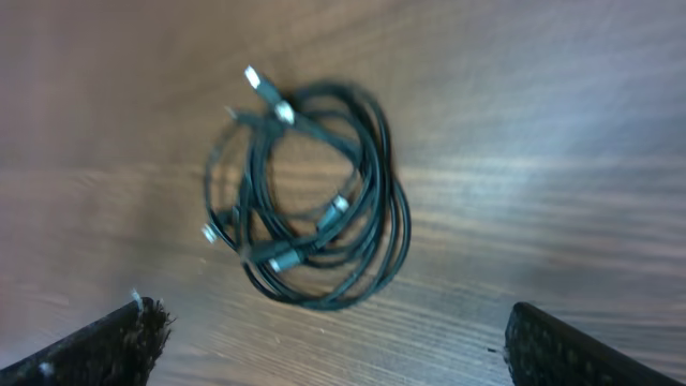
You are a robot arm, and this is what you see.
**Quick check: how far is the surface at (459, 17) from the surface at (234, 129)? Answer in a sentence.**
The surface at (234, 129) lies at a distance from the surface at (459, 17) of about 185 mm.

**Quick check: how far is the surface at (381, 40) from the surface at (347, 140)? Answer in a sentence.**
The surface at (347, 140) lies at a distance from the surface at (381, 40) of about 67 mm.

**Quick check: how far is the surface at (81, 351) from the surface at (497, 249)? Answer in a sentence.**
The surface at (497, 249) lies at a distance from the surface at (81, 351) of about 180 mm.

